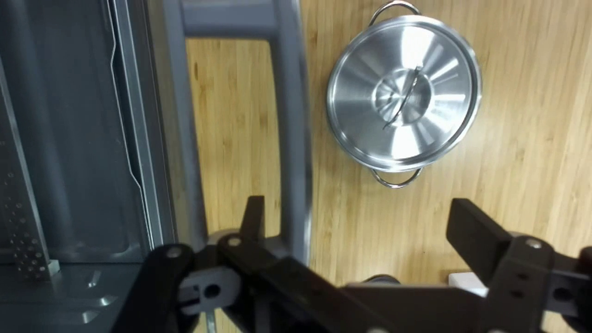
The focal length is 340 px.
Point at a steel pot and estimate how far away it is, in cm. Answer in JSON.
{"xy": [403, 91], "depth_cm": 26.8}
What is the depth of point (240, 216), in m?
0.373
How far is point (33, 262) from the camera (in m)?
0.330
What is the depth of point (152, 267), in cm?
10.0
